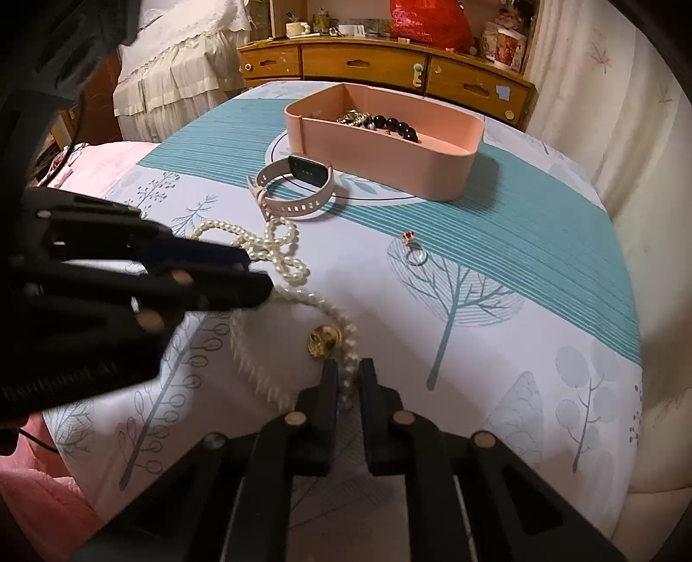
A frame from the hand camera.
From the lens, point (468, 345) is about 0.135 m away.
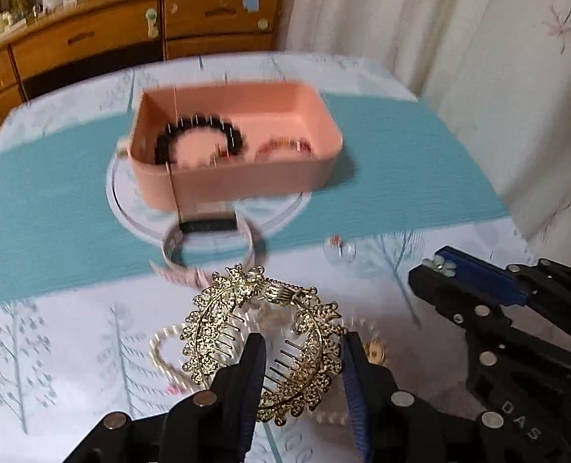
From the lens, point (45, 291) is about 0.181 m away.
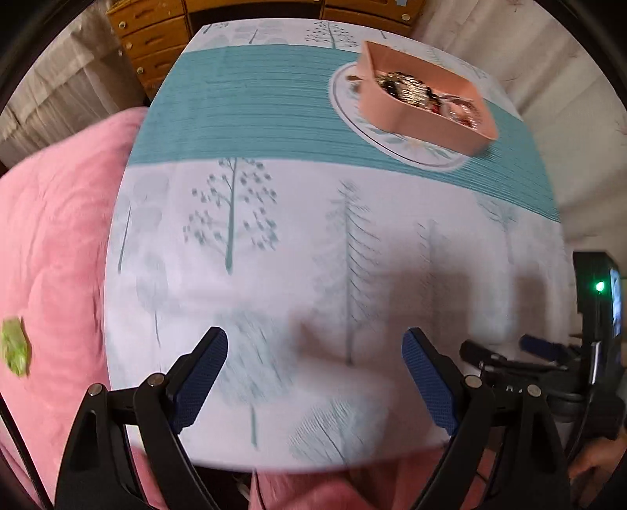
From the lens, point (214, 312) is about 0.181 m away.
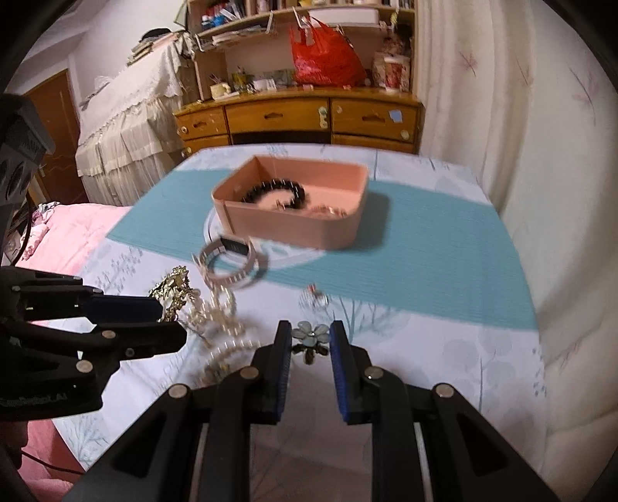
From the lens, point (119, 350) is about 0.073 m away.
